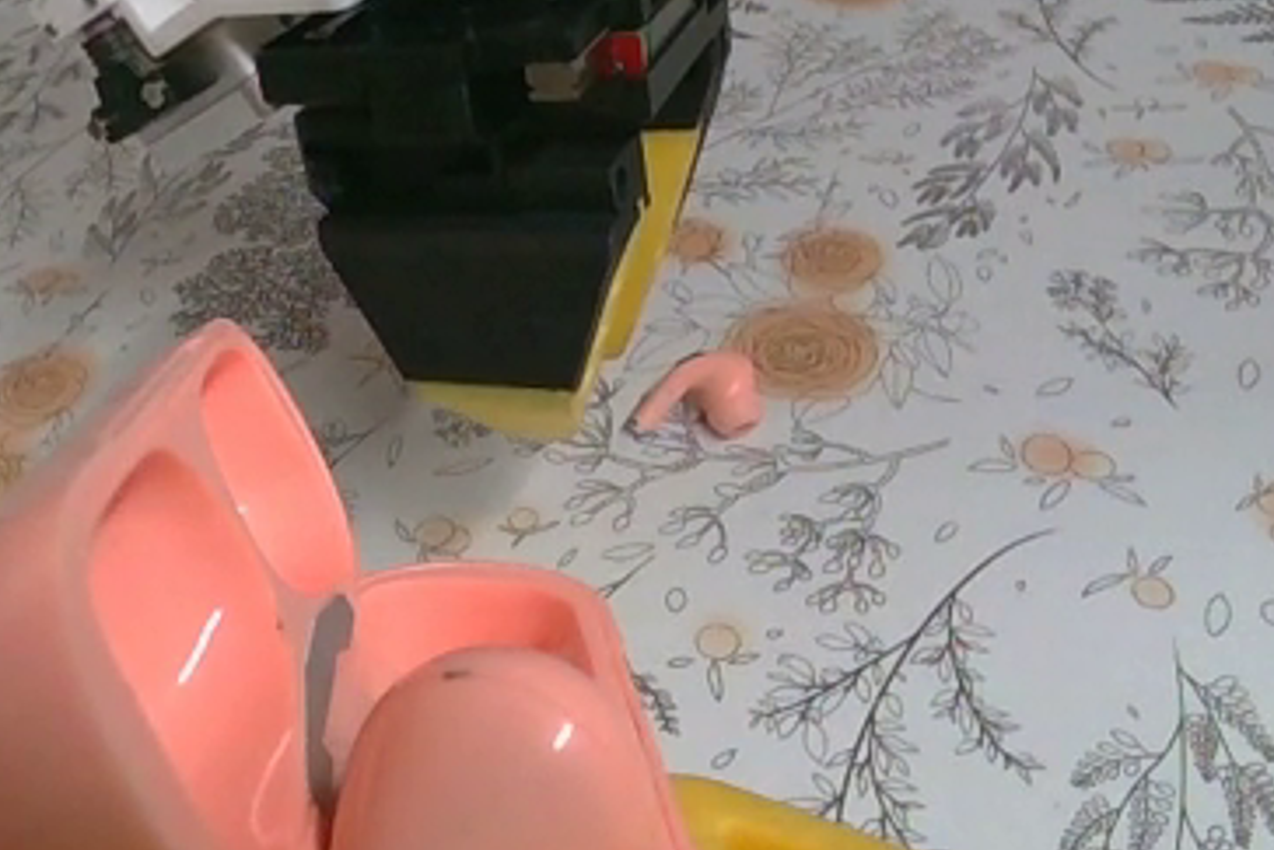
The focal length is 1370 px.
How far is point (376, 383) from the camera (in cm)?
35.7
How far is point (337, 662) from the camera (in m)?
0.082
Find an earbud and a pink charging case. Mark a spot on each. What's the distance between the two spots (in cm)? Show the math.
Earbud: pixel (495, 834), depth: about 5.9 cm
Pink charging case: pixel (89, 722), depth: about 5.2 cm
Difference across the image: about 1.7 cm
Depth difference = 5.9 - 5.2 = 0.7 cm
Distance = sqrt(difference across the image^2 + depth difference^2) = sqrt(1.7^2 + 0.7^2) = 1.8 cm
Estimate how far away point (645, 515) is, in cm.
31.1
